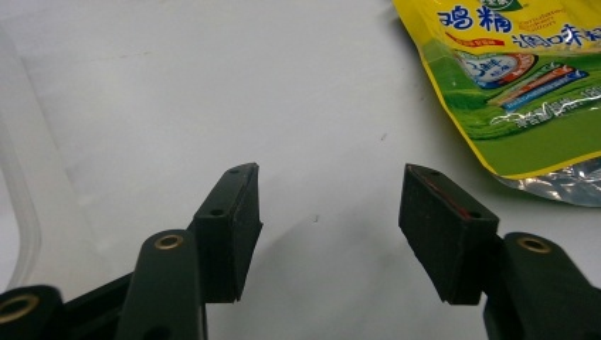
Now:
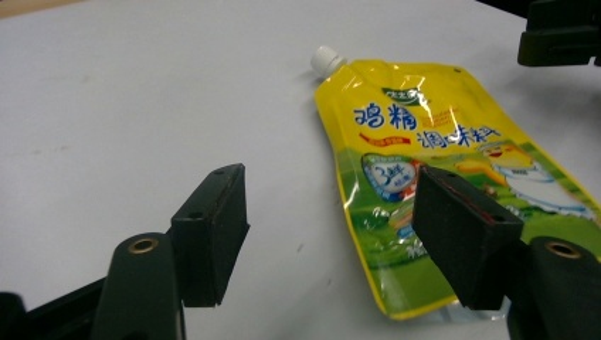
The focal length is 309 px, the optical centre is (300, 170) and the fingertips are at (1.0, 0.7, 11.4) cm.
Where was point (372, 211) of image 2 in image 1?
[468, 94]
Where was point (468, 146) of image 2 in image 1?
[580, 45]
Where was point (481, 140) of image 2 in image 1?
[597, 39]
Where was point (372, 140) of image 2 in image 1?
[460, 40]
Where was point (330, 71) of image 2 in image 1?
out of view
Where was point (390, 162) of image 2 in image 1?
[482, 58]
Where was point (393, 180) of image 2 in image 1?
[488, 72]
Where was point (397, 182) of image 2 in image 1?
[494, 72]
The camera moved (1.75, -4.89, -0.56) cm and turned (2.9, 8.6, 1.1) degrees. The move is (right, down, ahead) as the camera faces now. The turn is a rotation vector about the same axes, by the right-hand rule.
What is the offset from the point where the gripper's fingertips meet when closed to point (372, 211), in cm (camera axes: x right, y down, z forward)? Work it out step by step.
In image 1: (468, 94)
Lens distortion: small
Without the rotation = (468, 94) rotated by (-2.9, -8.6, -1.1) degrees = (409, 112)
Shift in y = 112 - 211 = -99 px
Pixels from centre = 112 - 170 = -58 px
Depth = (focal length × move down - pixels from centre × move ahead) / shift = (309 × (-4.89) - (-58) × (-0.56)) / (-99) = (-1511.01 - 32.48) / (-99) = -1543.49 / (-99) = 15.6 cm
Right of the camera = (x - centre x) × depth / focal length = (372 - 300) × 15.6 / 309 = 3.6 cm
Down from the camera = (y - centre y) × depth / focal length = (211 - 170) × 15.6 / 309 = 2.1 cm
Offset = (right, down, depth) - fingertips = (3.6, 2.1, 15.6) - (1.0, 0.7, 11.4) = (2.6, 1.4, 4.2) cm
If I closed now, would that point be between the fingertips? no
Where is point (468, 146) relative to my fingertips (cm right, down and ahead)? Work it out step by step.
In image 1: (580, 45)
Lens distortion: small
Without the rotation = (580, 45) rotated by (-2.9, -8.6, -1.1) degrees = (499, 71)
Shift in y = 71 - 146 = -75 px
Pixels from centre = 71 - 170 = -99 px
Depth = (focal length × move down - pixels from centre × move ahead) / shift = (309 × (-4.89) - (-99) × (-0.56)) / (-75) = (-1511.01 - 55.44) / (-75) = -1566.45 / (-75) = 20.9 cm
Right of the camera = (x - centre x) × depth / focal length = (468 - 300) × 20.9 / 309 = 11.4 cm
Down from the camera = (y - centre y) × depth / focal length = (146 - 170) × 20.9 / 309 = -1.6 cm
Offset = (right, down, depth) - fingertips = (11.4, -1.6, 20.9) - (1.0, 0.7, 11.4) = (10.4, -2.3, 9.5) cm
If I closed now, would that point be between the fingertips? no
